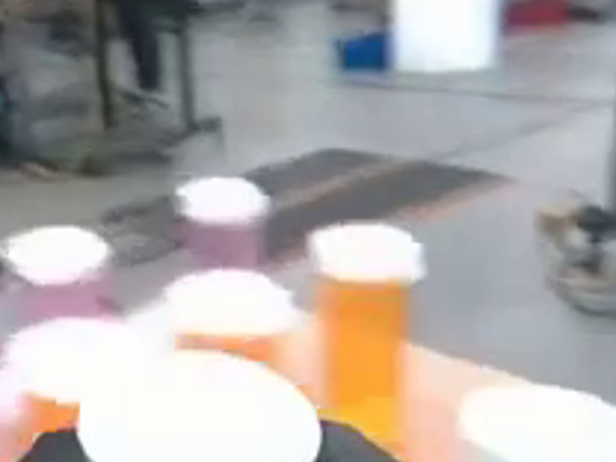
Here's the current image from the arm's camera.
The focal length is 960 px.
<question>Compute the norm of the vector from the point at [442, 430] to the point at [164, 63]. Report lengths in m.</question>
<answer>approx. 5.04m</answer>
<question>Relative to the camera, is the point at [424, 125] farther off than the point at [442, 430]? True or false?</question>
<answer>true</answer>
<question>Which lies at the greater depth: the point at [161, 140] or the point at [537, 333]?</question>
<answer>the point at [161, 140]</answer>
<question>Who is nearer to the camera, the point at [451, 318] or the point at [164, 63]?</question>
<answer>the point at [451, 318]</answer>
